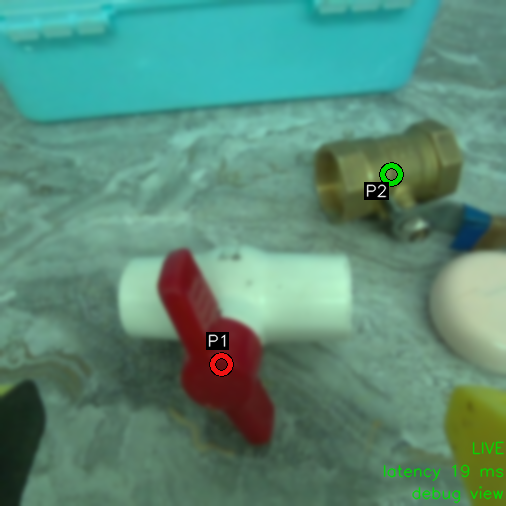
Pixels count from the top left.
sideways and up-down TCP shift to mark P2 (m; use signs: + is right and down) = (+0.065, -0.026)
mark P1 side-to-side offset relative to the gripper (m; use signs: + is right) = -0.005
